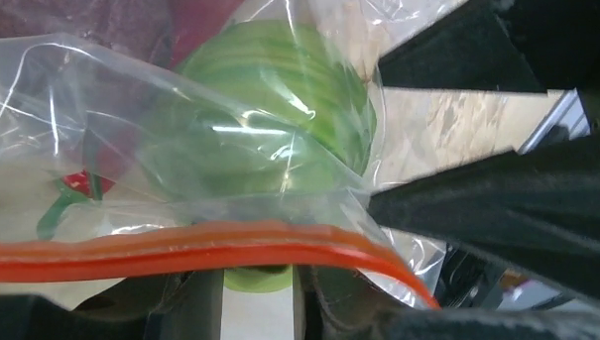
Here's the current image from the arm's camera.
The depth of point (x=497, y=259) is 13 centimetres.
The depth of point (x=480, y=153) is 36 centimetres.
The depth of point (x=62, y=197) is 17 centimetres.
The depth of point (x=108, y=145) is 17 centimetres.
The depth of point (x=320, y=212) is 13 centimetres.
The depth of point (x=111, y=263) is 9 centimetres.
